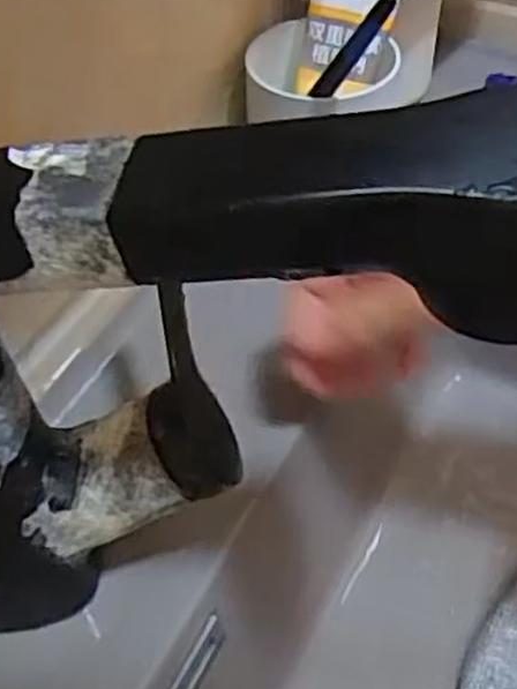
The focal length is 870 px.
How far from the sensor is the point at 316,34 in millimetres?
442

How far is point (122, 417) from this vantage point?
1.017 feet

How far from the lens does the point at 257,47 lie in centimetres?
43.6

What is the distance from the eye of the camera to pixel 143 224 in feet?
0.628

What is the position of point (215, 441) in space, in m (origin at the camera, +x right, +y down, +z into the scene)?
(-0.015, 0.033, 0.312)

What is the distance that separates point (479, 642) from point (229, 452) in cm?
22.8

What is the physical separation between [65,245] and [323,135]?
0.064 m

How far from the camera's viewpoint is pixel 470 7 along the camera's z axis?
594 millimetres

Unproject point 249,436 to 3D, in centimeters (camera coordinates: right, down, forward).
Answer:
(-0.4, 4.0, 39.6)

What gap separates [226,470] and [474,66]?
1.302 ft

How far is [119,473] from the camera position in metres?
0.304

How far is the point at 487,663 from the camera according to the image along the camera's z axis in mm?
464

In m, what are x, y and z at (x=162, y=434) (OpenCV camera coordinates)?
(-0.032, 0.029, 0.300)

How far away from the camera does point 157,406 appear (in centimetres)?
30.1

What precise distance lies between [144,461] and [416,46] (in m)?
0.348

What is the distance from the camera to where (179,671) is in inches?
13.93
